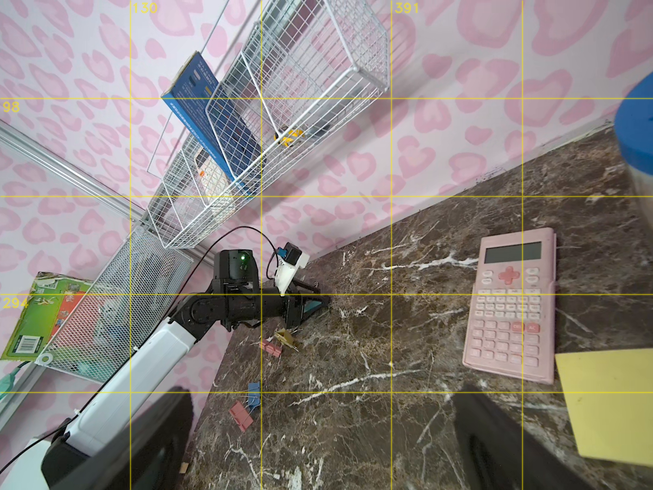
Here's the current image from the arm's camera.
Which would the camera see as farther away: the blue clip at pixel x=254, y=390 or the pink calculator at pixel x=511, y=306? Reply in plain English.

Probably the blue clip.

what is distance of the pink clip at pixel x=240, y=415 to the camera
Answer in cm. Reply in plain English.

Around 55.9 cm.

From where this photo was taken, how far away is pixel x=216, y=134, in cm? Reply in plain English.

It's about 37.8 cm away.

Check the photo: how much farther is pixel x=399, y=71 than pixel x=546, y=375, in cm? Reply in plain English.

Pixel x=399, y=71 is 14.1 cm farther back.

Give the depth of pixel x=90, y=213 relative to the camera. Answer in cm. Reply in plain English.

Looks like 74.7 cm.

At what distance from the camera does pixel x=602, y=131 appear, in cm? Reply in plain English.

Around 35.4 cm.

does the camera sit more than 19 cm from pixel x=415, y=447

yes

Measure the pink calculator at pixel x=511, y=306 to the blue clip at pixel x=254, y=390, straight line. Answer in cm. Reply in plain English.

My estimate is 52.2 cm.

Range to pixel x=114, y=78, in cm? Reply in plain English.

51.3 cm from the camera.

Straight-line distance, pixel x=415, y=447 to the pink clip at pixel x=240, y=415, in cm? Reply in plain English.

They're about 38.3 cm apart.

